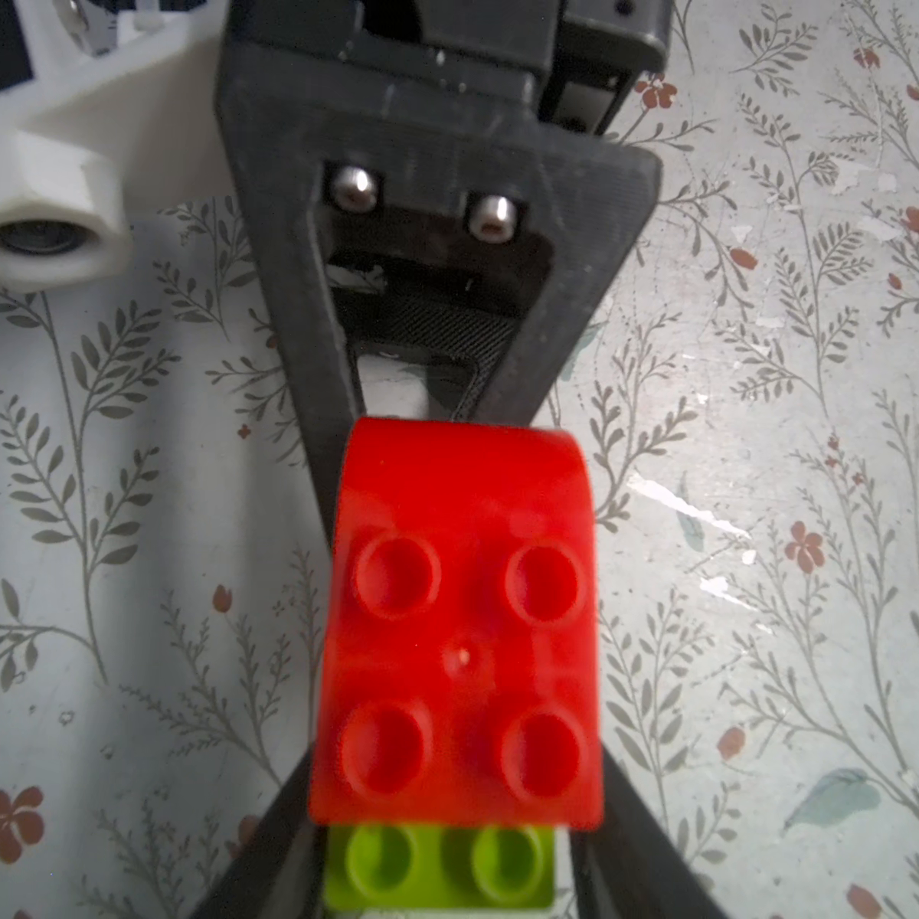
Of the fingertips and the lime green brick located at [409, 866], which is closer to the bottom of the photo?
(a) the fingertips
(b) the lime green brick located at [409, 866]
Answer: b
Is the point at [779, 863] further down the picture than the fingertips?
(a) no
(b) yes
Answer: b
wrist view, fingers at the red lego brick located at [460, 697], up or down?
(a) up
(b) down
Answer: a
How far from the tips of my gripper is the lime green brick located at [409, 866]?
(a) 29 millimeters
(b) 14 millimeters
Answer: a
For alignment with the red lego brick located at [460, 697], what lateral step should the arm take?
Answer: 1 millimeter right
